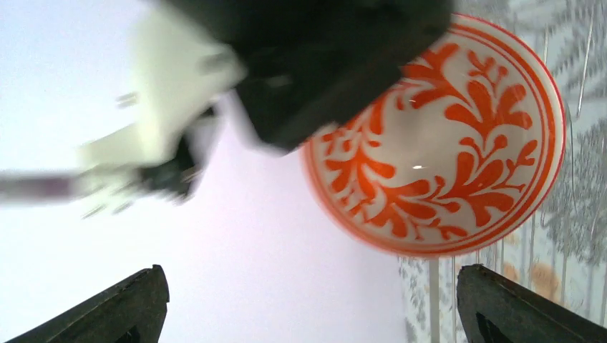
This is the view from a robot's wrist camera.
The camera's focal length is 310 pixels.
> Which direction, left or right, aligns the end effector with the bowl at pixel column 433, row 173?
right
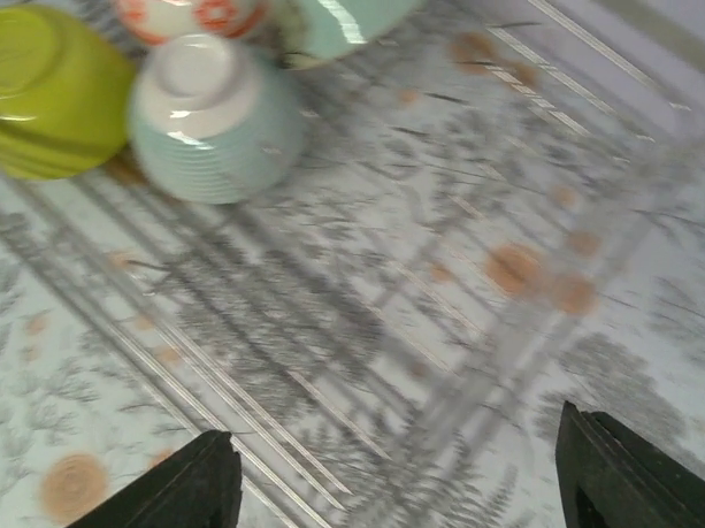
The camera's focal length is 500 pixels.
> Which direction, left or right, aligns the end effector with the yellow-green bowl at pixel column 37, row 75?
left
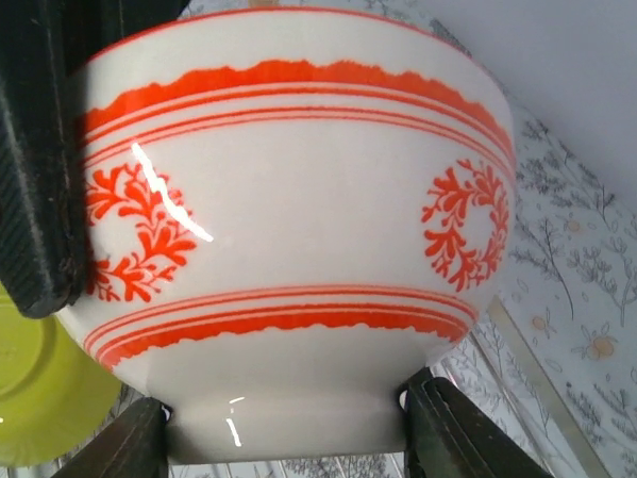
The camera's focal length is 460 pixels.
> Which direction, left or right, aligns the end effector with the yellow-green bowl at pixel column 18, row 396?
left
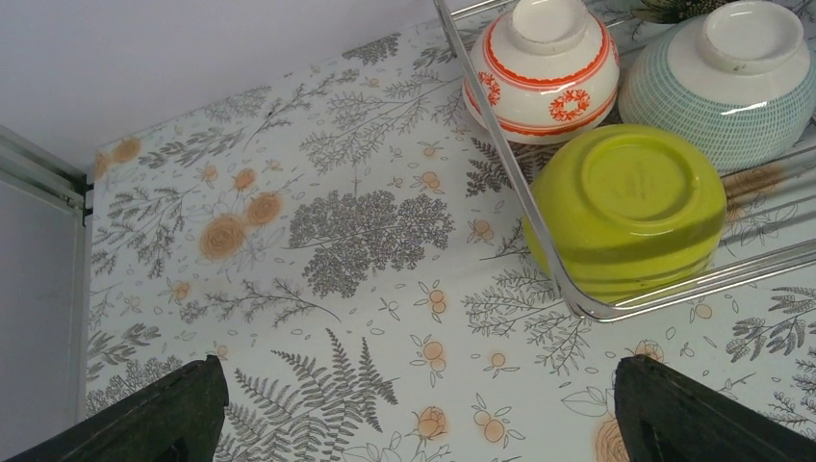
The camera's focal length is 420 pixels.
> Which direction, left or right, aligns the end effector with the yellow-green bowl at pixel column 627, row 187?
right
